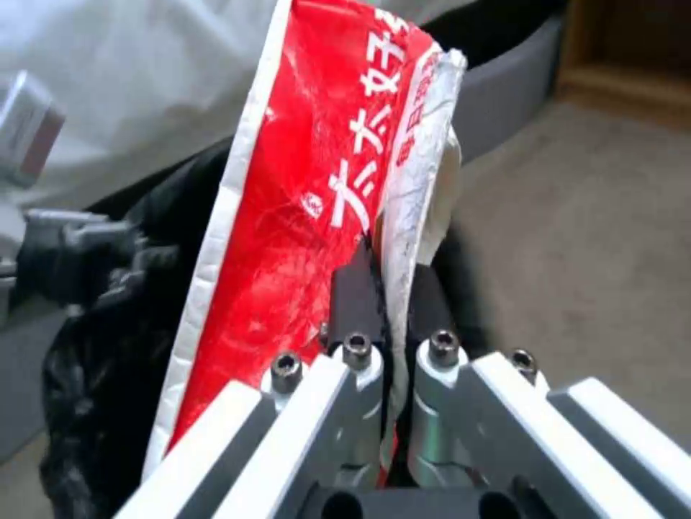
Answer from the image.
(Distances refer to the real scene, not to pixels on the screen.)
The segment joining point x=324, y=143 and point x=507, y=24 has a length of 41 inches.
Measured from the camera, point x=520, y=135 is 42 inches away.
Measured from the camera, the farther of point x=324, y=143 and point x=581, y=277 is point x=581, y=277.
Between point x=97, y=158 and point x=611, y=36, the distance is 59 inches.
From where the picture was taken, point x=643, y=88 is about 40 inches away.
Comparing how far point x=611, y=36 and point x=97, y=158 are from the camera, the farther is point x=611, y=36.
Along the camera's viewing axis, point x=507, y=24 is 38 inches out.
